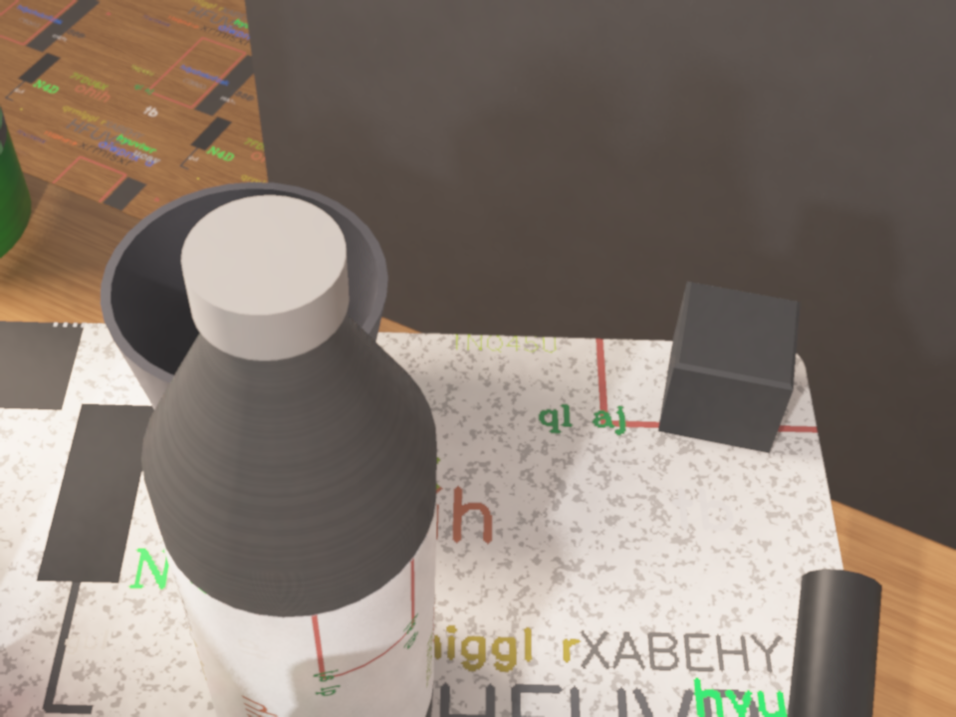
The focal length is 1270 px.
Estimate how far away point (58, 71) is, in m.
1.85
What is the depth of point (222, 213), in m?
0.24
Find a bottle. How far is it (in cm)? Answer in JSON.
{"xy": [295, 479], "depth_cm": 25.3}
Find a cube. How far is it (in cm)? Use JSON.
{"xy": [730, 367], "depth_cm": 42.8}
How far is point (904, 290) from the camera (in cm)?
80.5
